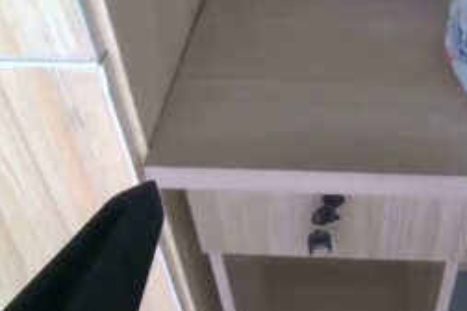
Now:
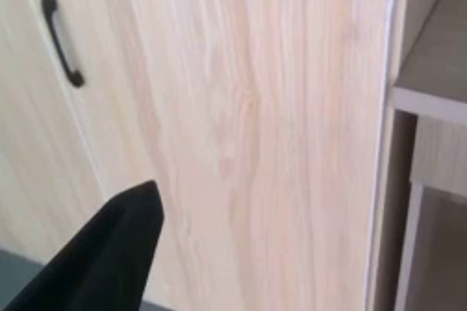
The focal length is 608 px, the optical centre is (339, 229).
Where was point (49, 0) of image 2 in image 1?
out of view
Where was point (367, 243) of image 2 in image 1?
out of view
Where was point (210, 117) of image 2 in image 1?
out of view
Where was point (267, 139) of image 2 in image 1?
[26, 245]
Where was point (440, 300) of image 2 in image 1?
out of view
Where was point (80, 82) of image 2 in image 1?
out of view
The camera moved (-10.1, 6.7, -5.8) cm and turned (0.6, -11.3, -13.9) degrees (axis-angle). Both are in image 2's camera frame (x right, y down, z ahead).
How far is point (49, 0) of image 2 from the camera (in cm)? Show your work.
Match in image 1: out of view, so can't triangulate
Depth by eye: about 65.8 cm
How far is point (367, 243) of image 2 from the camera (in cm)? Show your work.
Match in image 1: out of view, so can't triangulate
Depth by eye: about 77.9 cm
